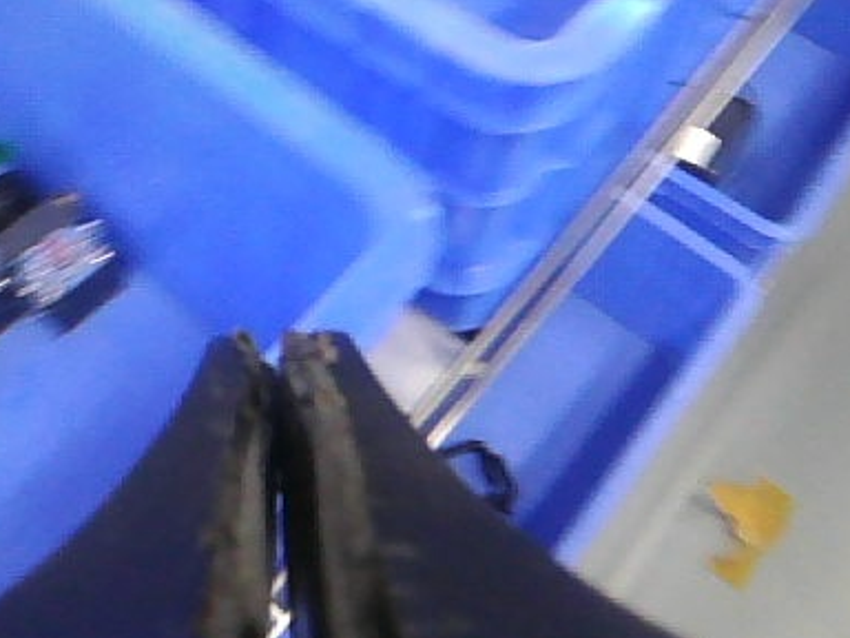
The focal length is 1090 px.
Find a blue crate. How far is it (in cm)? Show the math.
Pixel: (585, 404)
Edge pixels: (521, 486), (710, 243)
Span in pixels = √((710 − 521)² + (486 − 243)²) = 308 px
True span ≈ 26.4 cm
Depth = focal length × true span ÷ span in pixels = 1090 × 26.4 ÷ 308 = 93.4 cm
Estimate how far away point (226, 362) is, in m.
0.112
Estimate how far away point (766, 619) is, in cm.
107.6
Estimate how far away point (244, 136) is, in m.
0.306
